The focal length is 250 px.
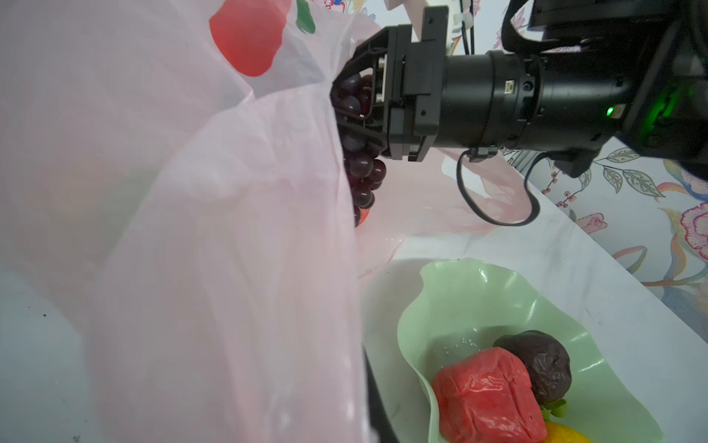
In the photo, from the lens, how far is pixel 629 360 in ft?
1.129

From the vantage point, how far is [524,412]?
18.0 cm

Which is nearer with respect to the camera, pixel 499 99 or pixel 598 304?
pixel 499 99

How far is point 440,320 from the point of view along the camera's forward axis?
10.21 inches

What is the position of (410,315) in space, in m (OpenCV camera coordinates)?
(0.048, 0.075, 0.199)

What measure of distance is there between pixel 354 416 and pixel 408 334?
5.63 inches

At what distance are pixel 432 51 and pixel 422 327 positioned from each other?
200mm

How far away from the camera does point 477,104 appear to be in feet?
0.494

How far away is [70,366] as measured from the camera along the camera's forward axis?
159mm

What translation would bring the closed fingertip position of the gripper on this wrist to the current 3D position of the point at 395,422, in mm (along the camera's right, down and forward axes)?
(37, 105, 105)

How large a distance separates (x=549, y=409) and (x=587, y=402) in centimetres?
5.1

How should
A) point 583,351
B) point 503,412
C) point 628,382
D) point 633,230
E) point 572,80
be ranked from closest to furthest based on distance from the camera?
1. point 572,80
2. point 503,412
3. point 583,351
4. point 628,382
5. point 633,230

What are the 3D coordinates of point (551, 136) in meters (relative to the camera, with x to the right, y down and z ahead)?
(0.123, -0.045, 0.151)

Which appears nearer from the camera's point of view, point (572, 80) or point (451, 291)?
point (572, 80)

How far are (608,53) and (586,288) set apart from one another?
44.5cm

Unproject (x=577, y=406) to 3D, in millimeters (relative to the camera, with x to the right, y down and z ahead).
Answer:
(213, 167, 233)

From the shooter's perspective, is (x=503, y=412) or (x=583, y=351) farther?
(x=583, y=351)

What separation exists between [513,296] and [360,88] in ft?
0.856

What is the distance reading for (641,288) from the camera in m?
0.500

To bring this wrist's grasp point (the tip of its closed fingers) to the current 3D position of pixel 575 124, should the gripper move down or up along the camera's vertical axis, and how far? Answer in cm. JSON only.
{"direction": "up", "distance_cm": 10.0}

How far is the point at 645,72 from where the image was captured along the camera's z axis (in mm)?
133

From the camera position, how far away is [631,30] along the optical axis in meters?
0.127

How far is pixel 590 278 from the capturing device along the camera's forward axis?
463 mm

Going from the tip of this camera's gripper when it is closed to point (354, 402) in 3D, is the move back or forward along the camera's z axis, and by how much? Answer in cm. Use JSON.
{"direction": "back", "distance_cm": 2.7}

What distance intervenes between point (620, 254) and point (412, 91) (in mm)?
791

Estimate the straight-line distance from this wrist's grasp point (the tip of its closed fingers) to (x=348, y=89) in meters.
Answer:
0.155

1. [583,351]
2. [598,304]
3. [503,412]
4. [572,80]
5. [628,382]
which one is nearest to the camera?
[572,80]
